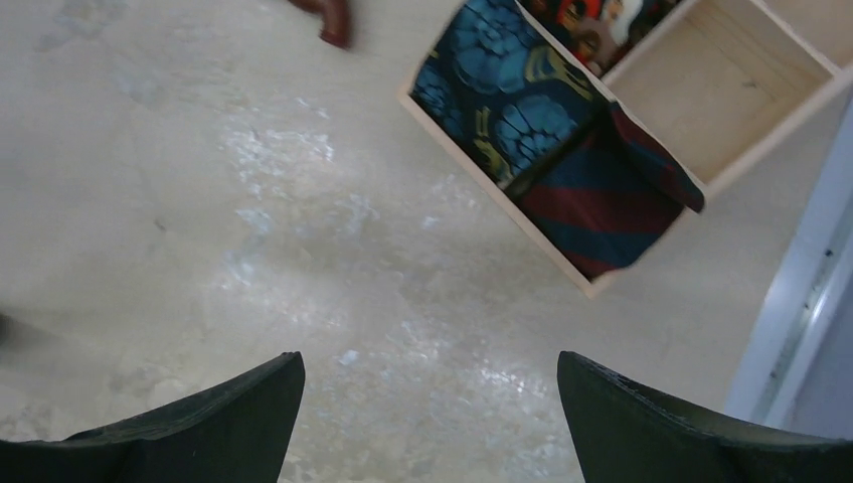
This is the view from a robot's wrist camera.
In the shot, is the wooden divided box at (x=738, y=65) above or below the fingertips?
Above.
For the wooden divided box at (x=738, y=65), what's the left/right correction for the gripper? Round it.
Right 7 in.
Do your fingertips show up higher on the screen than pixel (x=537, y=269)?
No.
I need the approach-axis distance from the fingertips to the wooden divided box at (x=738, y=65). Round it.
~7 in.
